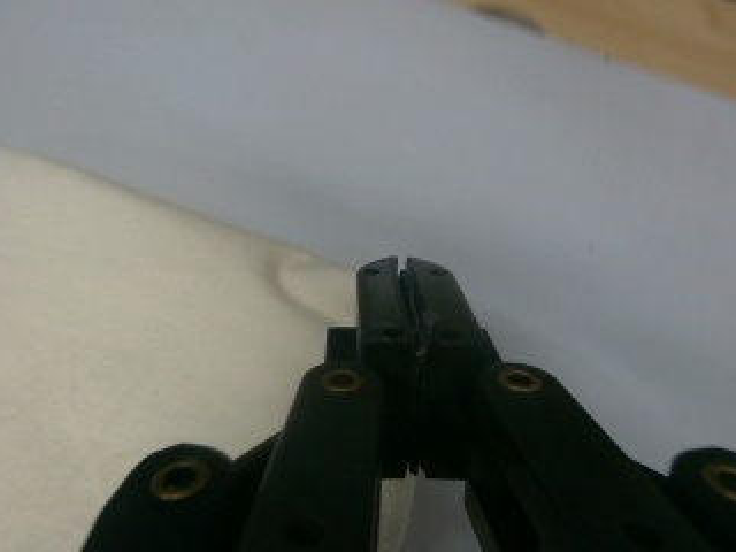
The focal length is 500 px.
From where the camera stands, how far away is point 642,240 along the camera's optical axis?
6.55 inches

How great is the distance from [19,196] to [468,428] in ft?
0.53

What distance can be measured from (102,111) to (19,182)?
0.04 m

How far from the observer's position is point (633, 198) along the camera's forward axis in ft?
0.57

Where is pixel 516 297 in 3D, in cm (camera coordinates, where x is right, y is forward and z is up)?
(4.5, 15.5, -0.7)

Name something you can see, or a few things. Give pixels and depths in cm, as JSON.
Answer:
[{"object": "cloth", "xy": [72, 346], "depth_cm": 13.9}]

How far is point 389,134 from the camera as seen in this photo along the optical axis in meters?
0.18

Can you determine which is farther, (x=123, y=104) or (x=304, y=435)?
(x=123, y=104)

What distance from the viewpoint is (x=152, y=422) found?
0.13 metres

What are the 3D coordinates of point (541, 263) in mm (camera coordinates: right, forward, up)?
(55, 160, 4)

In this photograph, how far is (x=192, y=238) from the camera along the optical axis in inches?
6.17

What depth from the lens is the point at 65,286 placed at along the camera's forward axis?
147mm

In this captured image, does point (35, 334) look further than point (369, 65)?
No

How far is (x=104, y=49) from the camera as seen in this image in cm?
19.3

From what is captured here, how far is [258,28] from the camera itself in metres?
0.20

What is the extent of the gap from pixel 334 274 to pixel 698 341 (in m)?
0.11

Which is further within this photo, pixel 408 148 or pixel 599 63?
pixel 599 63

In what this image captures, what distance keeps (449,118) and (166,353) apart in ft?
0.42
